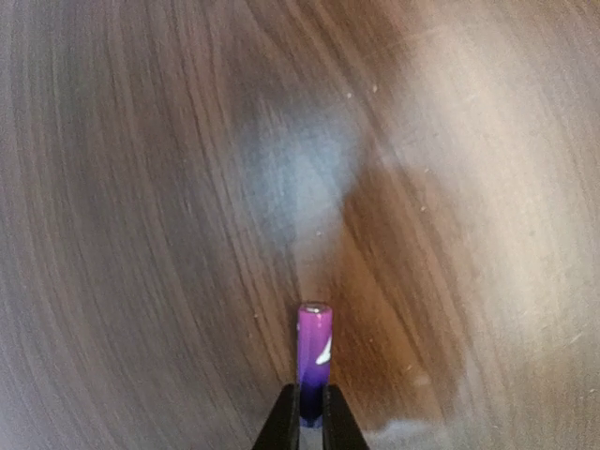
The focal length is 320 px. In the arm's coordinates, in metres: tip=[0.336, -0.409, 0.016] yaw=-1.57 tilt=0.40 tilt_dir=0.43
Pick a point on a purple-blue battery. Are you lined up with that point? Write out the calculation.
Purple-blue battery: at (315, 316)
Going straight down, the gripper lands at: (311, 398)
Gap right in the picture ≈ 0.002 m
Gap up in the picture ≈ 0.032 m
Picture right, in the arm's axes = (cos(yaw), sin(yaw)) = (cos(-1.57), sin(-1.57)) = (0.001, -1.000)
Picture up, in the arm's axes = (-sin(yaw), cos(yaw)) = (1.000, 0.001)
Move = gap right × picture right + gap up × picture up = 0.002 × (0.001, -1.000) + 0.032 × (1.000, 0.001) = (0.032, -0.002) m
New position = tip + move = (0.336, -0.409) + (0.032, -0.002) = (0.368, -0.411) m
Length of the move = √(0.032² + (-0.002)²) = 0.032 m
Lined up (within 0.02 m)? 0.032 ≥ 0.02, so no
